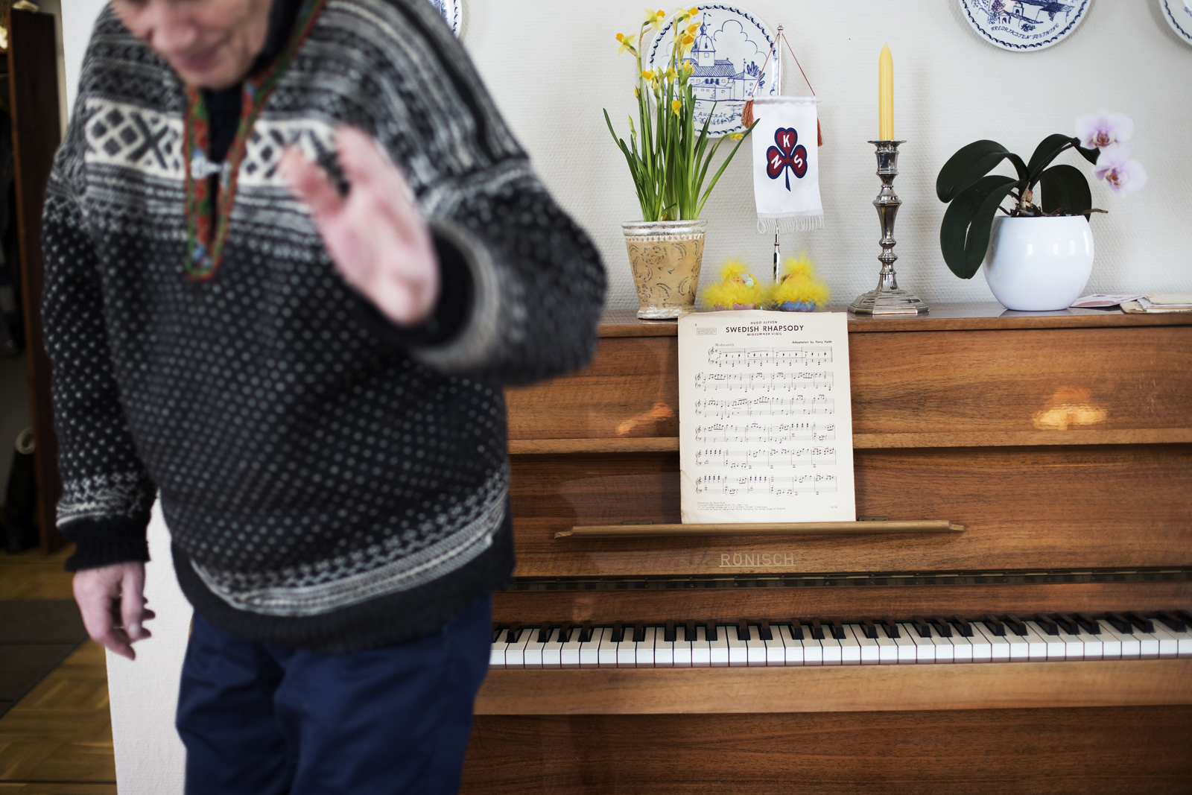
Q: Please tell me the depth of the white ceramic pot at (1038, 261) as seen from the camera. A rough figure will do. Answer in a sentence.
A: Looking through the camera, the white ceramic pot at (1038, 261) is about 5 ft away.
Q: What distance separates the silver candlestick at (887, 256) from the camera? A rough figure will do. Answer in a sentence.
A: The image puts the silver candlestick at (887, 256) at a depth of 6 ft.
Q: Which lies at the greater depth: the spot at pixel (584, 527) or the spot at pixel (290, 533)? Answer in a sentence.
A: Of the spot at pixel (584, 527) and the spot at pixel (290, 533), the one with the larger depth is the spot at pixel (584, 527).
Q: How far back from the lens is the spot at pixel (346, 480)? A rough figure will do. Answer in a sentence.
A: The spot at pixel (346, 480) is at a depth of 3 ft.
